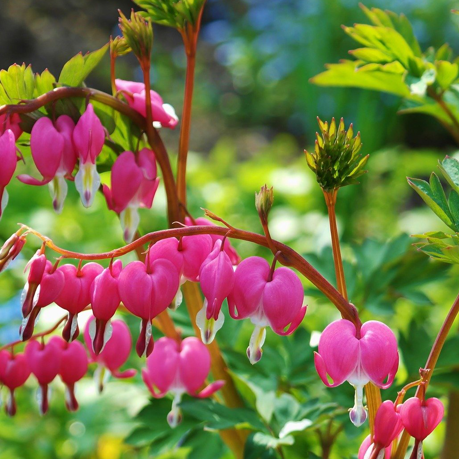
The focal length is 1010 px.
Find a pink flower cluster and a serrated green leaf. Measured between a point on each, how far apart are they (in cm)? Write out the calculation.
Pink flower cluster: at (44, 150), depth ~ 26.2 cm
Serrated green leaf: at (361, 78), depth ~ 35.3 cm
Gap across the image ~ 10.4 cm
Depth gap = 35.3 - 26.2 = 9.1 cm
Distance = sqrt(gap across the image**2 + depth gap**2) = sqrt(10.4**2 + 9.1**2) = 13.8 cm
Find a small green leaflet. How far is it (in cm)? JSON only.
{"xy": [81, 66], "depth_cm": 27.4}
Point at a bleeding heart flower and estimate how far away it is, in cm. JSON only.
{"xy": [266, 301], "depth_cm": 24.9}
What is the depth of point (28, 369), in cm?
30.6
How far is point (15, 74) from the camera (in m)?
0.270
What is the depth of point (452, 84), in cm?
33.6
